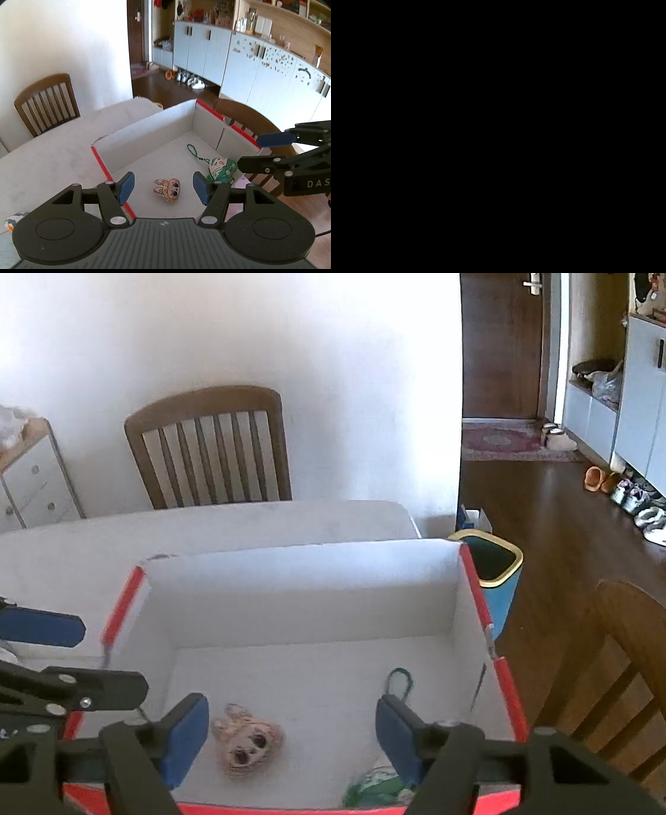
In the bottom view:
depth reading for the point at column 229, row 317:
1.070 m.
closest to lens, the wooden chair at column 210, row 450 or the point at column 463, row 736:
The point at column 463, row 736.
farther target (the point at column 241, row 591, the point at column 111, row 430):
The point at column 111, row 430.
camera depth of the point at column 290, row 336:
1.113 m.
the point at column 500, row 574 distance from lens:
1.218 m.
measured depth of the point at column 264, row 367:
1.161 m.
